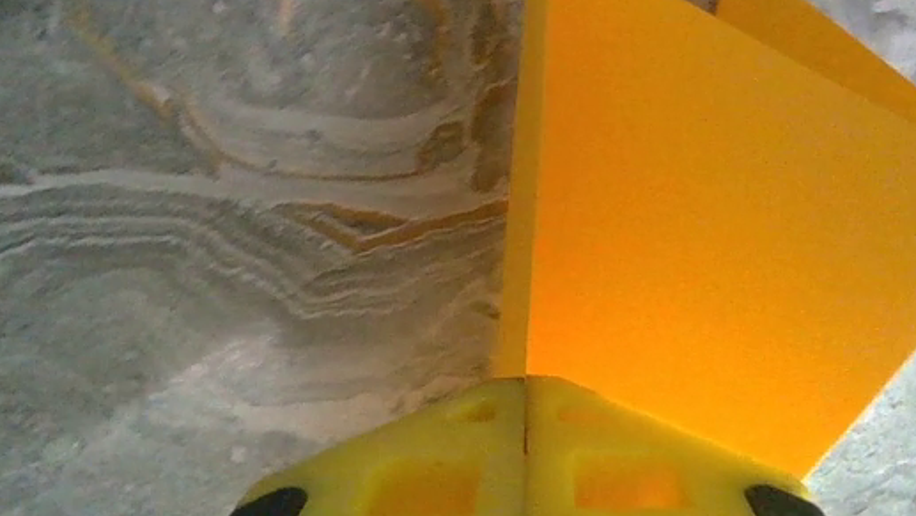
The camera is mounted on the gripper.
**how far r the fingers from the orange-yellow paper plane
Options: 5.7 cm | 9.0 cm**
5.7 cm

